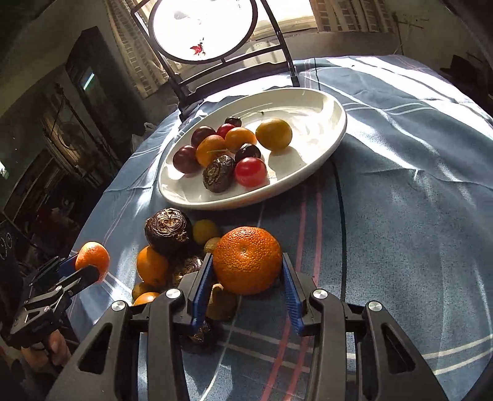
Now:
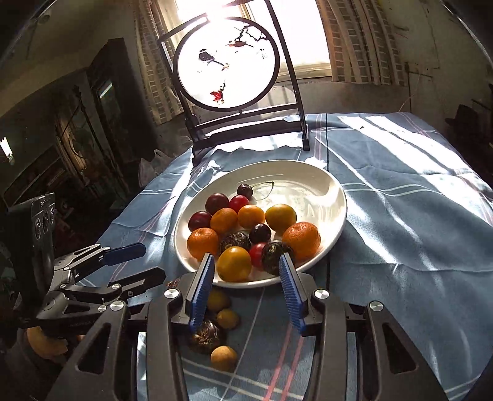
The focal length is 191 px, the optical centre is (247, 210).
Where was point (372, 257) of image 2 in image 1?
[386, 164]
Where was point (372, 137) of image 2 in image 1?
[364, 72]
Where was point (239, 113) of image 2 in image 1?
[222, 62]
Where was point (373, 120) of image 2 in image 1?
[364, 60]
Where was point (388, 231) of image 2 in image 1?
[397, 141]
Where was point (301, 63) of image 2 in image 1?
[284, 18]
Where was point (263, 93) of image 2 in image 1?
[245, 39]
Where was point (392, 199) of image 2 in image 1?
[395, 116]
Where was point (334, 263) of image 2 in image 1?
[342, 172]
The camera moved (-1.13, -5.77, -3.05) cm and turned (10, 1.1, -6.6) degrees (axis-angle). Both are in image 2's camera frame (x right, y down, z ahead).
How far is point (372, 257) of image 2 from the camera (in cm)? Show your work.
Match in image 1: (386, 164)
Lens distortion: too large to triangulate
Depth by eye ≈ 18.2 cm
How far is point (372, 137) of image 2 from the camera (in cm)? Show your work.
Match in image 1: (364, 72)
Lens distortion: too large to triangulate
Depth by eye ≈ 40.6 cm
